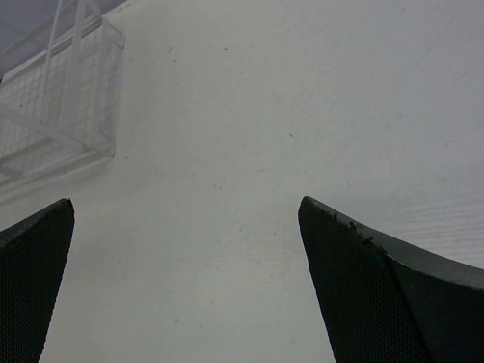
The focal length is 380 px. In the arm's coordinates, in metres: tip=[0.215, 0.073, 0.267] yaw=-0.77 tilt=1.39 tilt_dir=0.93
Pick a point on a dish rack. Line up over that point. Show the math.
Dish rack: at (45, 138)
Spot straight below the gripper: (358, 281)
Gap right in the picture ≈ -0.348 m
Gap up in the picture ≈ 0.209 m
Picture right, in the arm's axes = (cos(yaw), sin(yaw)) = (cos(-0.77), sin(-0.77)) = (0.718, -0.696)
Picture up, in the arm's axes = (-sin(yaw), cos(yaw)) = (0.696, 0.718)
Move = gap right * picture right + gap up * picture up = -0.348 * (0.718, -0.696) + 0.209 * (0.696, 0.718) = (-0.104, 0.392) m
Target = tip + move = (0.215, 0.073) + (-0.104, 0.392) = (0.111, 0.465) m
Distance to move = sqrt((-0.104)^2 + 0.392^2) = 0.406 m
Lined up before moving (within 0.02 m)? 0.406 >= 0.02, so no
